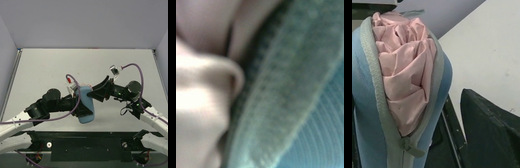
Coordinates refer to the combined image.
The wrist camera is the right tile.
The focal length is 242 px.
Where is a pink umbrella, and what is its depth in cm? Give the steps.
Location: (402, 63)
Edges: (382, 76), (432, 66)
Size in the image = sqrt((432 - 382)**2 + (76 - 66)**2) = 51 px
Actual size ~ 2.7 cm
Distance = focal length * actual size / size in the image = 242 * 2.7 / 51 = 12.8 cm
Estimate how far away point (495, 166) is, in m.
0.088
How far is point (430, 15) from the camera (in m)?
0.769
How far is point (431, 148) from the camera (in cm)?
52.6
